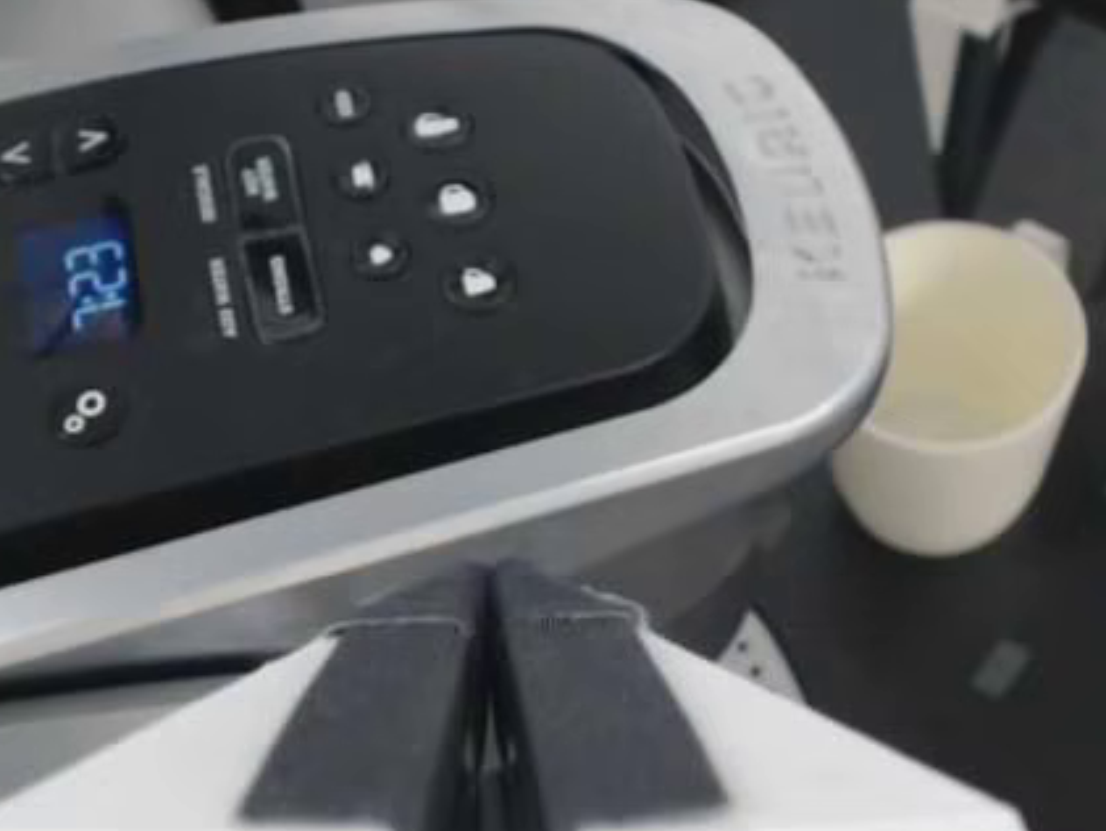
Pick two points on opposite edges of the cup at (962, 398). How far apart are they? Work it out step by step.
Real size ≈ 10.3 cm
Edges: (925, 553), (1003, 229)
Size in the image = √((1003 − 925)² + (553 − 229)²) = 333 px
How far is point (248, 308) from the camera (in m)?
0.246
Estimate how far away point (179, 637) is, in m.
0.237
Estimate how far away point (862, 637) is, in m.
0.528
